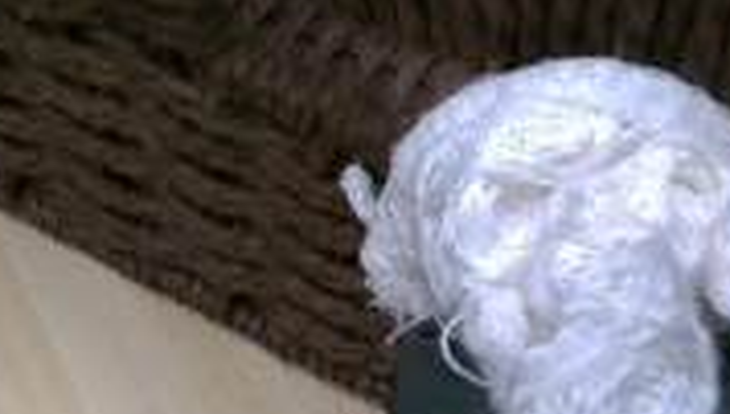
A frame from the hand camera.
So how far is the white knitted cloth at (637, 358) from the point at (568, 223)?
1.4 centimeters
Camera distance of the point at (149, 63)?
14.4 centimeters
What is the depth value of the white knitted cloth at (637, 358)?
7.2 centimeters
